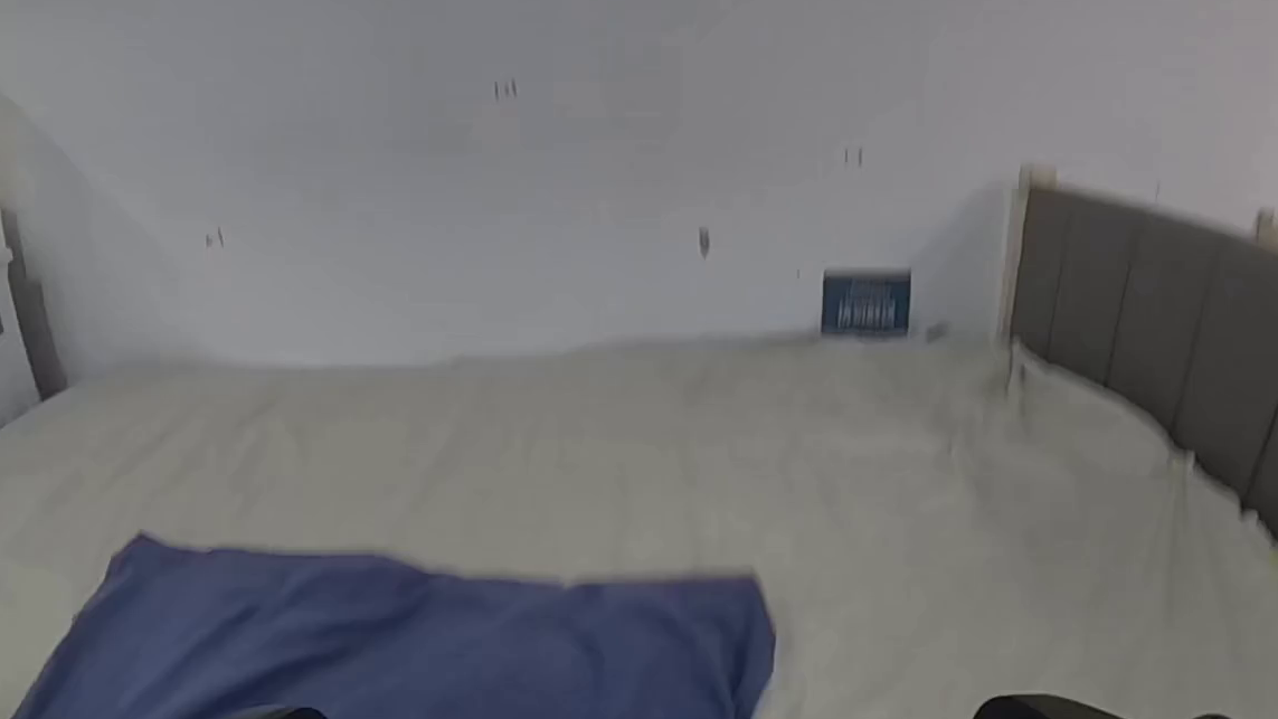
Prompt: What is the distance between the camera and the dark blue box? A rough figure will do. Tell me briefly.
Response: The dark blue box appears at a camera distance of 117 centimeters.

